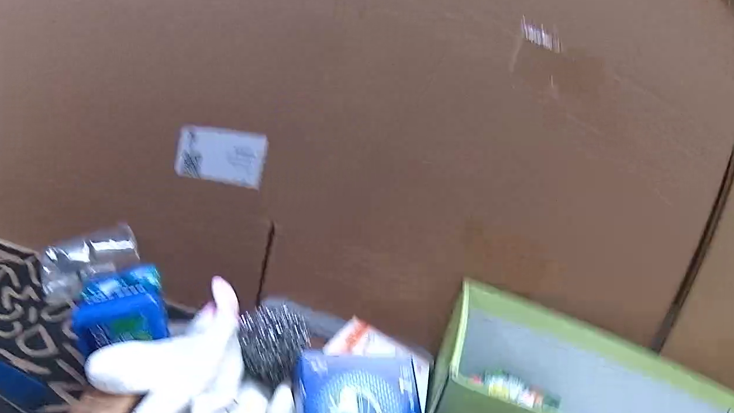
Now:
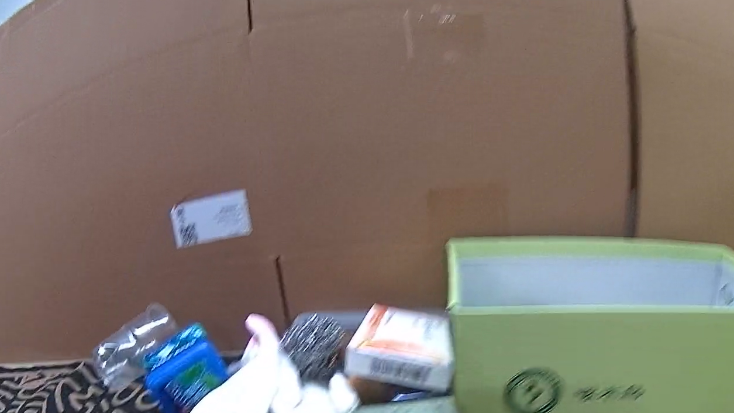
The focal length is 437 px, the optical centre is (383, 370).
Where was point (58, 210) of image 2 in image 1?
[74, 85]
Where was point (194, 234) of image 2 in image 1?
[196, 164]
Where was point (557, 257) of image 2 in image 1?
[572, 345]
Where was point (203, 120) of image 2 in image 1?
[259, 46]
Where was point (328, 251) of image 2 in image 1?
[331, 240]
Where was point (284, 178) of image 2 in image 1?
[317, 142]
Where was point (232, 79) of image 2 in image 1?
[309, 15]
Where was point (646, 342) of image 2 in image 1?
out of view
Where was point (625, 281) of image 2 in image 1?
[630, 396]
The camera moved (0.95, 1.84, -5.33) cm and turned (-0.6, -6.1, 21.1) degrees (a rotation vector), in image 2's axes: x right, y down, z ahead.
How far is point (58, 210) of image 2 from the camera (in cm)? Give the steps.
Same point in image 1: (74, 85)
Lens distortion: too large to triangulate
Depth by eye ~ 36.5 cm
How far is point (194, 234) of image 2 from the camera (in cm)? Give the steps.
Same point in image 1: (196, 164)
Lens distortion: too large to triangulate
Depth by eye ~ 38.1 cm
